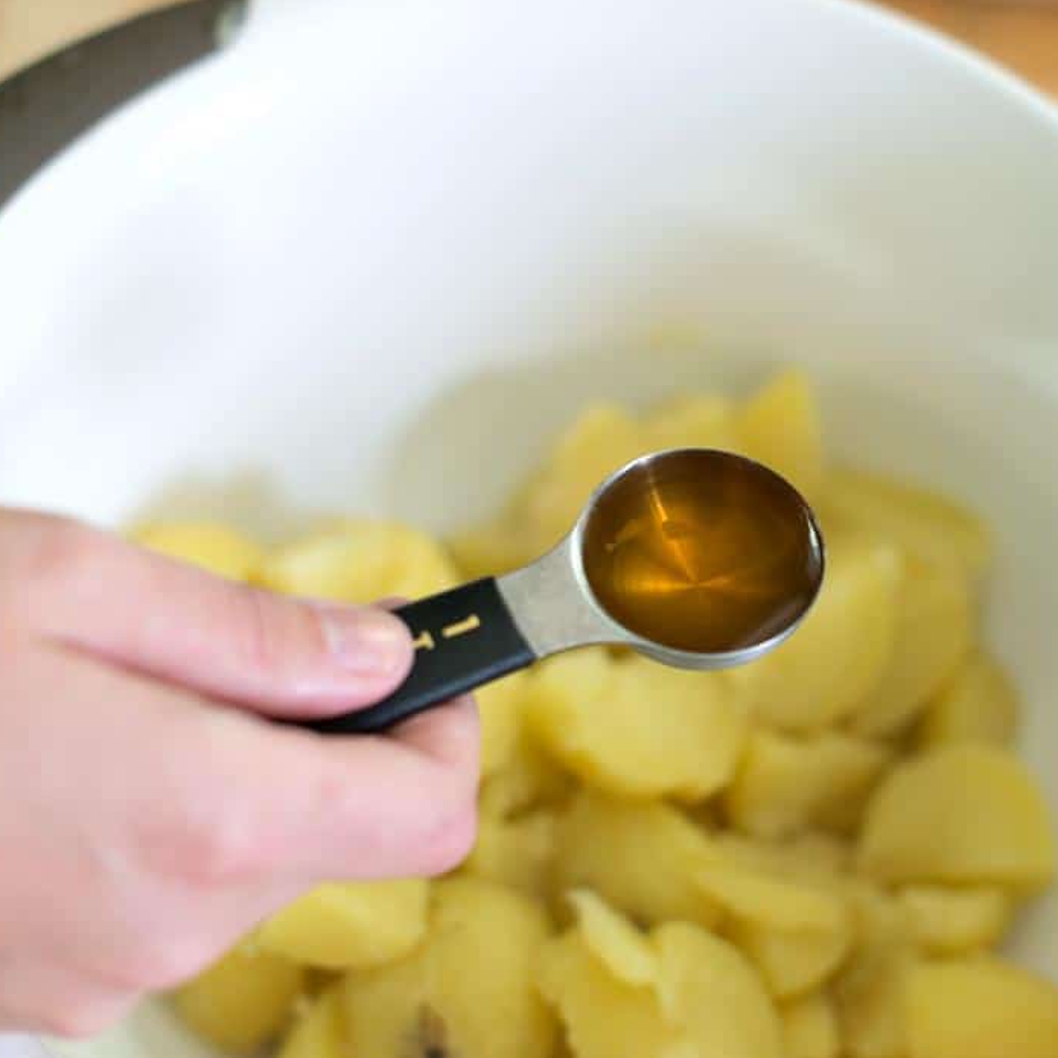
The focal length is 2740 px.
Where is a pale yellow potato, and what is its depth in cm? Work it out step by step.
Pixel: (635, 725)
Edge pixels: (524, 694), (740, 752)
Size in pixels = √((740 − 524)² + (752 − 694)²) = 224 px
Actual size ≈ 5.1 cm
Distance from the camera = focal length × actual size / size in pixels = 2740 × 5.1 / 224 = 62.4 cm
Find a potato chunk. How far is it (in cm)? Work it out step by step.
Pixel: (959, 822)
Edge pixels: (863, 819), (1051, 825)
Size in pixels = √((1051 − 863)² + (825 − 819)²) = 188 px
Actual size ≈ 4.3 cm
Distance from the camera = focal length × actual size / size in pixels = 2740 × 4.3 / 188 = 62.7 cm
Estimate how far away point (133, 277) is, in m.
0.641
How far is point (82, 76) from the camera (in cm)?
62.2
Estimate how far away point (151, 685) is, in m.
0.476
